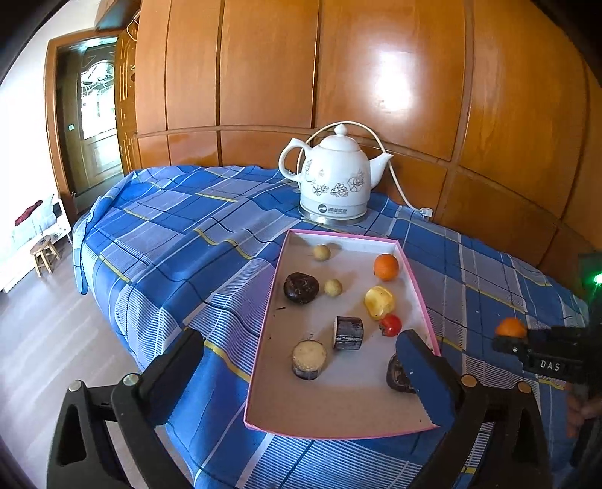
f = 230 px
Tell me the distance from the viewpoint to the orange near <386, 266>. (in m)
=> roughly 0.313 m
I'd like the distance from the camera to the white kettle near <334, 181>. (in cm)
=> roughly 41.1 cm
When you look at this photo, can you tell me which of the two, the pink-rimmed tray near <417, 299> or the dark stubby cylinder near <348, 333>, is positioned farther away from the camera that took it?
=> the pink-rimmed tray
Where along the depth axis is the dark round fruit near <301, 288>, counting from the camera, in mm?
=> roughly 280 mm
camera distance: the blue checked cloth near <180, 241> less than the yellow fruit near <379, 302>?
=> nope
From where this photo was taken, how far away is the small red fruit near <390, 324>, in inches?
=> roughly 9.5 in
